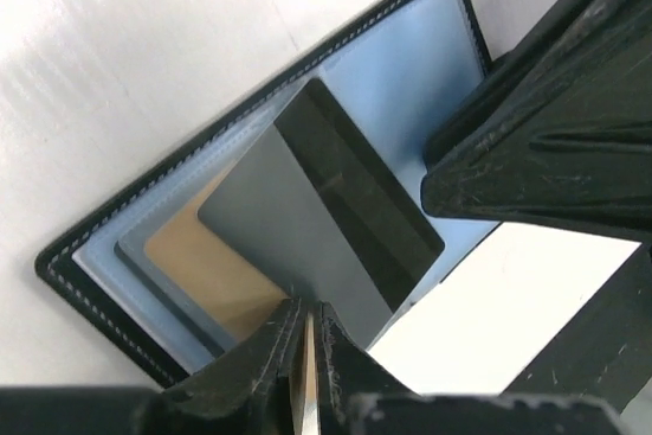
Is the card holder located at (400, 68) left or right of the robot hand?
right
What is the depth value of the card holder? No need to be exact.
6 inches
